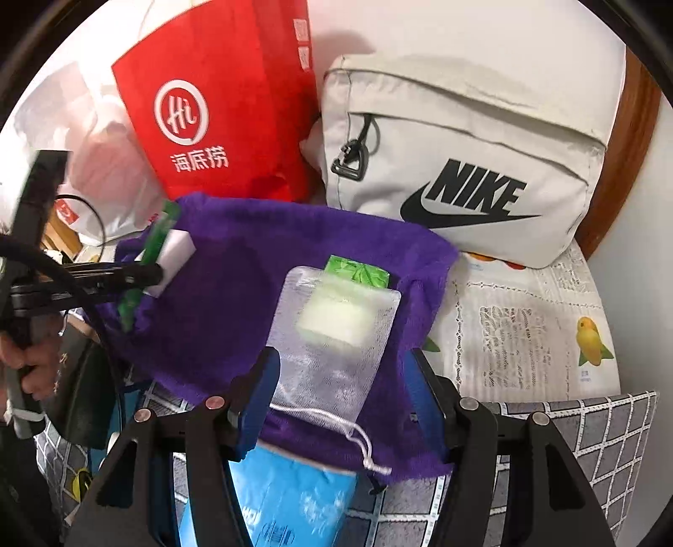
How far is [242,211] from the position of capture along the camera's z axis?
0.908ft

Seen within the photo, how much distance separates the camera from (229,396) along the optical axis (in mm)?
78

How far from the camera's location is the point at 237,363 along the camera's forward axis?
193mm

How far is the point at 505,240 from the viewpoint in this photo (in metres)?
0.22

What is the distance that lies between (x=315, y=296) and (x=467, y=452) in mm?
156

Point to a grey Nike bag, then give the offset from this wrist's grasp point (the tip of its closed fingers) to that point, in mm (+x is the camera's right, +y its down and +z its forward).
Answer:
[463, 168], offset (104, -138, 62)

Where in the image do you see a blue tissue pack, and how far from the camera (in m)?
(286, 501), 0.095 m

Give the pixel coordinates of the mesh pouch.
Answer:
(332,341)

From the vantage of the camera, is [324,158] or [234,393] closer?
[234,393]

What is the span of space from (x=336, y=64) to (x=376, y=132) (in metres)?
0.09

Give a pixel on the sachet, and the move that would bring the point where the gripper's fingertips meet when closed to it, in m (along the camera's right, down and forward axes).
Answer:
[147,257], offset (-0.177, -0.063, 0.056)

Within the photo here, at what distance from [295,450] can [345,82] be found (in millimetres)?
292

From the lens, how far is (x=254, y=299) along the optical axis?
231mm

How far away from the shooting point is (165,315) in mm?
222

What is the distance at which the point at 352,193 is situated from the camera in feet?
0.79

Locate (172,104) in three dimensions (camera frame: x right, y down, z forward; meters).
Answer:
(-0.185, -0.198, 0.182)

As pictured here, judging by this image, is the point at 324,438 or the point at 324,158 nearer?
the point at 324,438

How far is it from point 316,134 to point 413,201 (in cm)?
13.2

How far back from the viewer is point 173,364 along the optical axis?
0.19 metres

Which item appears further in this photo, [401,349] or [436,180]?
[436,180]

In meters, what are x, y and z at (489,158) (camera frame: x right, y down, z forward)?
(0.130, -0.113, 0.181)
